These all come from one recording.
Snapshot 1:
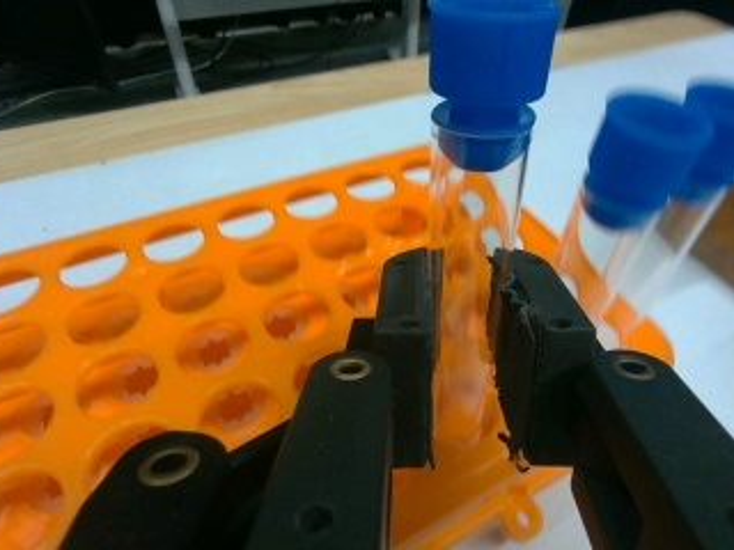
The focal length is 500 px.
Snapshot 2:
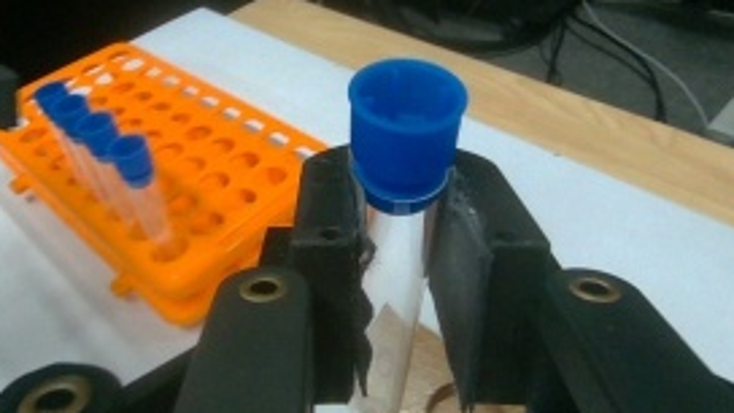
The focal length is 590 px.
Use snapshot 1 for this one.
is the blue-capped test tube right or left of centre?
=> Right.
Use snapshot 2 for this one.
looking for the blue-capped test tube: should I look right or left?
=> Left.
